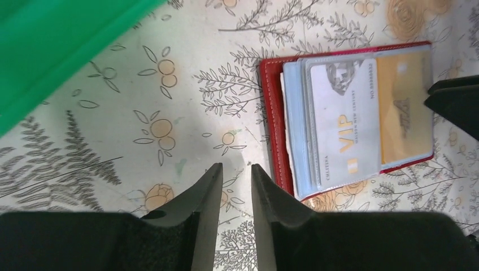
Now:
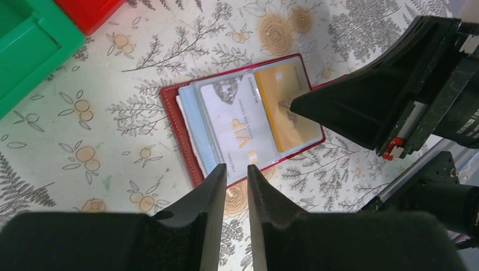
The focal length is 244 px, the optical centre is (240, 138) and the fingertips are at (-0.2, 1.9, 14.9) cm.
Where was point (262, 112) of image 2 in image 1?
[376, 111]
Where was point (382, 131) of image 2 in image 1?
out of view
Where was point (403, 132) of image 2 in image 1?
out of view
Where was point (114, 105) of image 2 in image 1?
[202, 73]
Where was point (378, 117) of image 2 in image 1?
out of view
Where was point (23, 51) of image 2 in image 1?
out of view
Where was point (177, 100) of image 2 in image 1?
[280, 78]
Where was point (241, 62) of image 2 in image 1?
[358, 42]
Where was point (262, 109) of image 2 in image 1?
[376, 107]
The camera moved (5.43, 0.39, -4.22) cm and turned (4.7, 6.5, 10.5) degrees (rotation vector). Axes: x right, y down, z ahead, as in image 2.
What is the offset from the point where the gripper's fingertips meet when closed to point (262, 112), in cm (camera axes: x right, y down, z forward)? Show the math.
Same point in image 1: (376, 111)
Lens distortion: small
Corrected for the turn = (376, 111) rotated by (-4.7, -6.5, -10.5) degrees = (336, 112)
Shift in x = 336 - 262 = 74 px
Pixels from centre = 336 - 240 = 96 px
Depth = (focal length * move right - pixels from centre * move ahead) / shift = (244 * 5.43 - 96 * (-4.22)) / 74 = (1324.92 - (-405.12)) / 74 = 1730.04 / 74 = 23.4 cm
Right of the camera = (x - centre x) * depth / focal length = (262 - 240) * 23.4 / 244 = 2.1 cm
Down from the camera = (y - centre y) * depth / focal length = (112 - 138) * 23.4 / 244 = -2.5 cm
From the fingertips = (right, down, depth) - fingertips = (2.1, -2.5, 23.4) - (-0.2, 1.9, 14.9) = (2.3, -4.4, 8.5) cm
Would closing now pinch that exact spot? no
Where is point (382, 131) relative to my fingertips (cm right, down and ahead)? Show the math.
Same point in image 1: out of view, so can't triangulate
Depth by eye: about 18.7 cm
Right of the camera = (x - centre x) * depth / focal length = (382 - 240) * 18.7 / 244 = 10.9 cm
Down from the camera = (y - centre y) * depth / focal length = (131 - 138) * 18.7 / 244 = -0.5 cm
From the fingertips = (right, down, depth) - fingertips = (10.9, -0.5, 18.7) - (-0.2, 1.9, 14.9) = (11.1, -2.4, 3.8) cm
Would closing now pinch that exact spot? no
